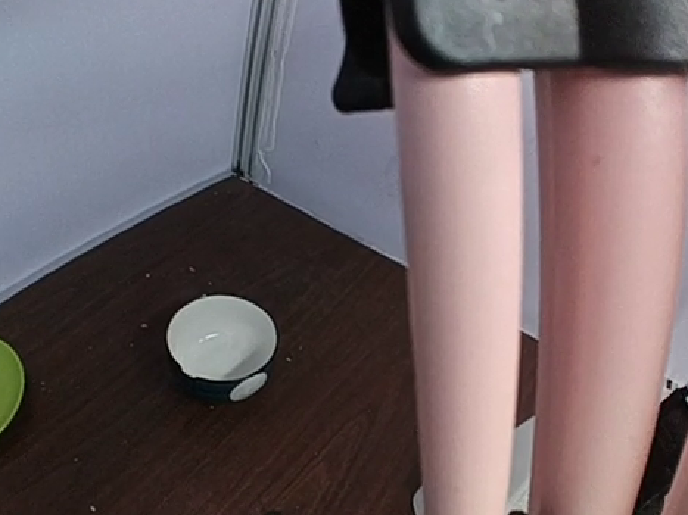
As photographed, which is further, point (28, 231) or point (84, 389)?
point (28, 231)

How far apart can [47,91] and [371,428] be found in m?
0.528

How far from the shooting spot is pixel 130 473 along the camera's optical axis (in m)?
0.400

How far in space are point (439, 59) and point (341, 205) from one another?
2.573ft

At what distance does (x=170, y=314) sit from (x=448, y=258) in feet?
1.830

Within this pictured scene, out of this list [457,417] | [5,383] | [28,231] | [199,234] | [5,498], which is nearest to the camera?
[457,417]

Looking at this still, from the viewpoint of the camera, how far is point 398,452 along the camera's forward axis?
473 millimetres

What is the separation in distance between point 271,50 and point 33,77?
39.3 cm

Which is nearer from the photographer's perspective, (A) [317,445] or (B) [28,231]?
(A) [317,445]

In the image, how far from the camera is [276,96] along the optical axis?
2.626 ft

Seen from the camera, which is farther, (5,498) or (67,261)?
(67,261)

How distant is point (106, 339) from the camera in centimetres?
51.4

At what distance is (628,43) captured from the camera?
0.127 feet

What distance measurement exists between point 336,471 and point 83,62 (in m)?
0.541

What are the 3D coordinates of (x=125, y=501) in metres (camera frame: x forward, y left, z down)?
(0.377, 0.199, 0.212)

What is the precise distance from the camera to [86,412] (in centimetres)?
43.7

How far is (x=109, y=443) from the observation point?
418 millimetres

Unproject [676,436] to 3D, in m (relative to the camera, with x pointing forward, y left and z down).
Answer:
(0.409, -0.343, 0.185)

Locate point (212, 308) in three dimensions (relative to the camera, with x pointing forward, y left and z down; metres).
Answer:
(0.510, 0.139, 0.053)

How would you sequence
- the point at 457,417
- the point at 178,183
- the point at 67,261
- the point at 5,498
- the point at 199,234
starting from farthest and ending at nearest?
the point at 178,183 > the point at 199,234 > the point at 67,261 > the point at 5,498 > the point at 457,417

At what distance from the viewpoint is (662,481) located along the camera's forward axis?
431mm

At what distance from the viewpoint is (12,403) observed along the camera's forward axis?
0.407m

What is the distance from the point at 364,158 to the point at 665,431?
0.564 metres
